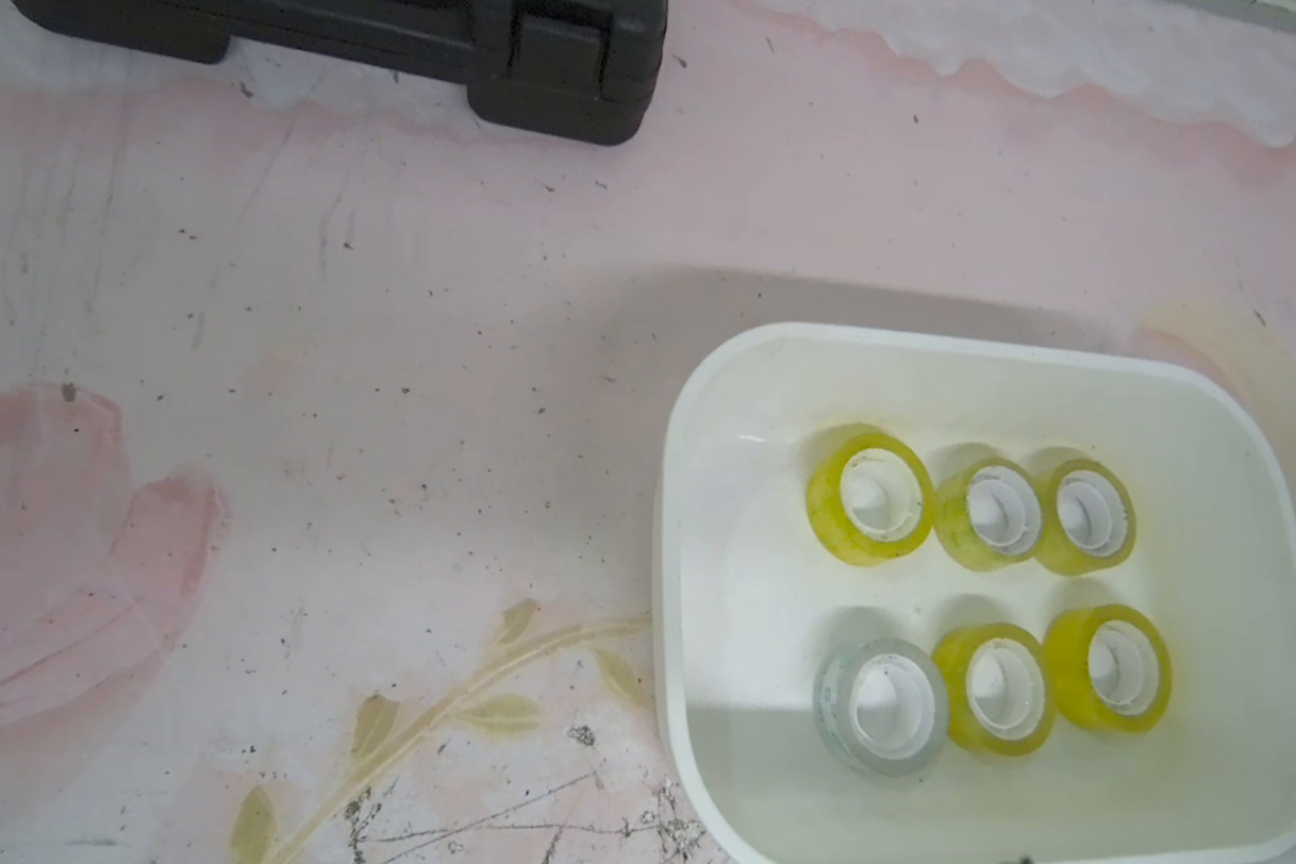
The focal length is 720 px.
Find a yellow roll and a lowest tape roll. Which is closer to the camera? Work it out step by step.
Yellow roll: pixel (1103, 645), depth ≈ 31.1 cm
Lowest tape roll: pixel (883, 702), depth ≈ 28.0 cm
Depths: 28.0 < 31.1
Closer: lowest tape roll
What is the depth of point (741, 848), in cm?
19.4
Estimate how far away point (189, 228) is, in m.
0.26
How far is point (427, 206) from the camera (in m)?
0.29
